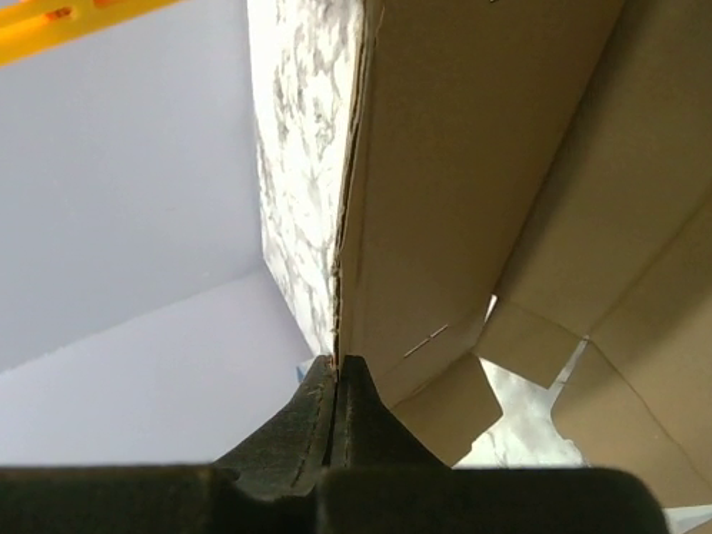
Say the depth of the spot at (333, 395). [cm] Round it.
11 cm.
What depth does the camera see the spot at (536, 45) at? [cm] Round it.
14 cm.
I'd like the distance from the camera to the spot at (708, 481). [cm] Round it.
23 cm.
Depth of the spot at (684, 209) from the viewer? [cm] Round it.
19 cm.
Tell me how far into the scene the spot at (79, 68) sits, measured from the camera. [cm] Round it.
54 cm.
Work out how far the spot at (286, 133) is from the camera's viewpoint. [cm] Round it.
59 cm.
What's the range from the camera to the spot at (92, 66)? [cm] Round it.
54 cm.
